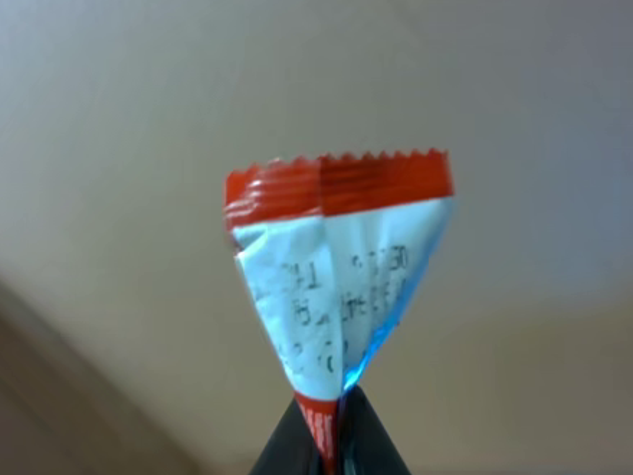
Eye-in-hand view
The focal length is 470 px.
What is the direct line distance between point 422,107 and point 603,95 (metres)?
0.065m

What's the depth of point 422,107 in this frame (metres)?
0.188m

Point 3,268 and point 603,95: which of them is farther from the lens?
point 3,268

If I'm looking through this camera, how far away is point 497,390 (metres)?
0.277m

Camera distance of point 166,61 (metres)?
0.254m

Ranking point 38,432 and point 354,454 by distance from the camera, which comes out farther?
point 38,432

